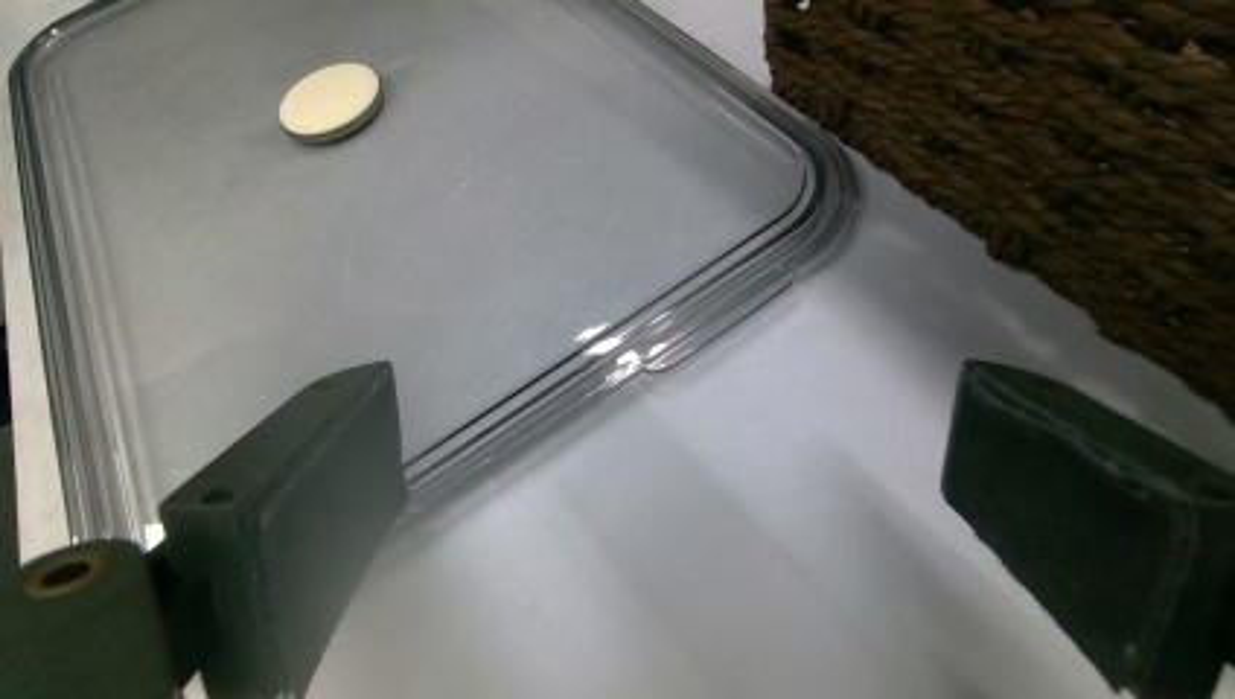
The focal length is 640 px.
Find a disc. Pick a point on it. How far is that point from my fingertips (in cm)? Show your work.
Where the fingertips would meet: pixel (666, 385), depth ≈ 11.2 cm
Disc: pixel (330, 100), depth ≈ 20.9 cm
Forward = object depth − fingertip depth = 20.9 − 11.2 = 9.7 cm
Right of the fingertips ≈ -10.4 cm
Down from the fingertips ≈ -8.9 cm
Straight-line distance = √(forward² + right² + down²) = √(9.7² + (-10.4)² + (-8.9)²) = 16.8 cm
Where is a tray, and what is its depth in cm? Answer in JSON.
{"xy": [700, 330], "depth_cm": 14.4}
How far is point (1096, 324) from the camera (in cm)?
13.0
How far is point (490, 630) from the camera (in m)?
0.121
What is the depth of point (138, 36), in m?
0.266
